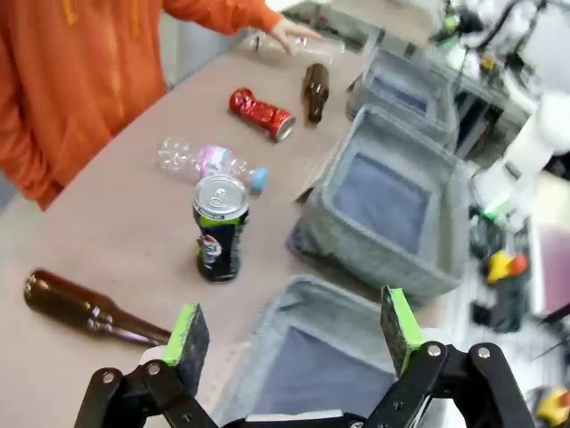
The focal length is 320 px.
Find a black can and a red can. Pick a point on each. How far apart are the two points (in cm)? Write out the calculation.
Black can: pixel (220, 227), depth ~ 31.6 cm
Red can: pixel (260, 115), depth ~ 55.4 cm
Gap in the image plane ~ 19.4 cm
Depth gap = 55.4 - 31.6 = 23.8 cm
Straight-line distance = sqrt(gap in the image plane**2 + depth gap**2) = sqrt(19.4**2 + 23.8**2) = 30.7 cm
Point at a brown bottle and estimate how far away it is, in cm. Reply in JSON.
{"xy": [85, 308], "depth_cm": 29.8}
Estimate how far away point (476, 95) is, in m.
1.577
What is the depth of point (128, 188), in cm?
44.8
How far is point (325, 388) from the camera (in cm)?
34.5
